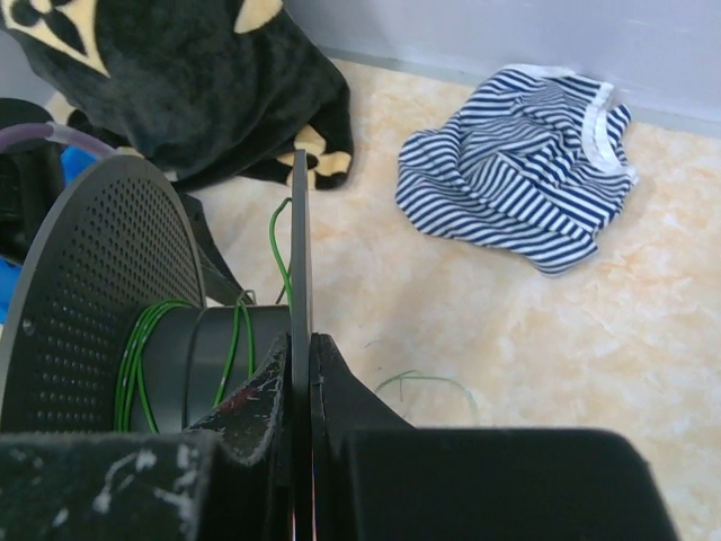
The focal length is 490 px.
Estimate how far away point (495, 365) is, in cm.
47.2
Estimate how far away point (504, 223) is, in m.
0.49
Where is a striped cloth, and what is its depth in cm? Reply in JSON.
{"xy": [519, 177], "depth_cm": 48.0}
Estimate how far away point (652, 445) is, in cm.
41.4
